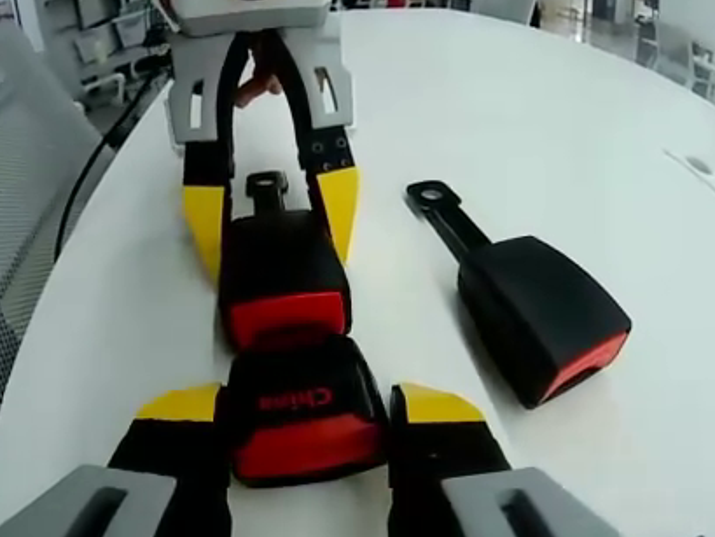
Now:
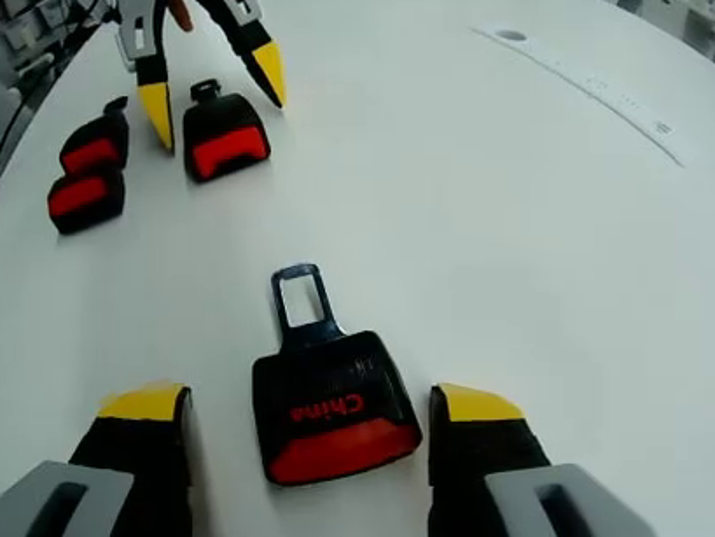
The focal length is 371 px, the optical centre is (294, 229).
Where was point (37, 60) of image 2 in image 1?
[106, 78]
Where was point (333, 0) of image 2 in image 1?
[500, 86]
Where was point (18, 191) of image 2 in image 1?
[107, 308]
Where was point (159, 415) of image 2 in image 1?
on the gripper
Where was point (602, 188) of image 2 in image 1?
out of view
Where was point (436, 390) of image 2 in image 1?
on the gripper
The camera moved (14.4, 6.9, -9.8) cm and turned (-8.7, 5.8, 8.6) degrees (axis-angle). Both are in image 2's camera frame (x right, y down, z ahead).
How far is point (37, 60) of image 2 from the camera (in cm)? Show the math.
Match in image 1: (106, 78)
Lens distortion: too large to triangulate
Depth ≈ 189.7 cm
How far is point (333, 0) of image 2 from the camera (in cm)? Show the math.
Match in image 1: (500, 86)
Lens distortion: too large to triangulate
Depth ≈ 51.8 cm
